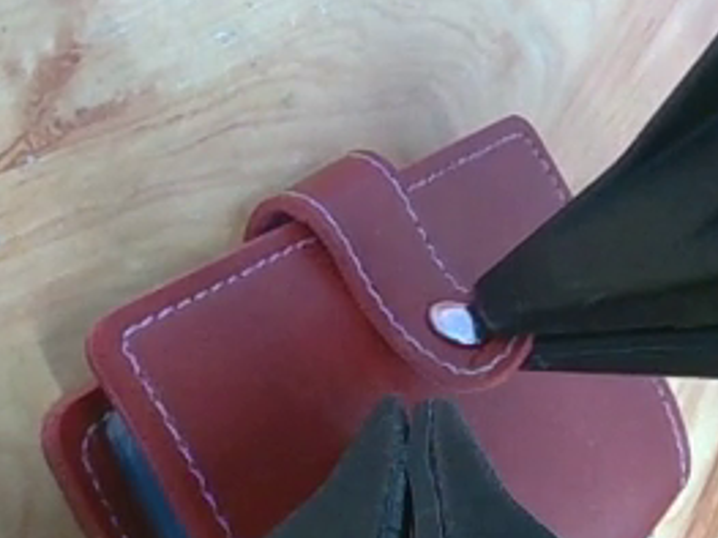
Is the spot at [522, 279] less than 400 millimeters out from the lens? Yes.
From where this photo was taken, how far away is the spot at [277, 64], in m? 0.183
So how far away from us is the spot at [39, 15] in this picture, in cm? 15.2
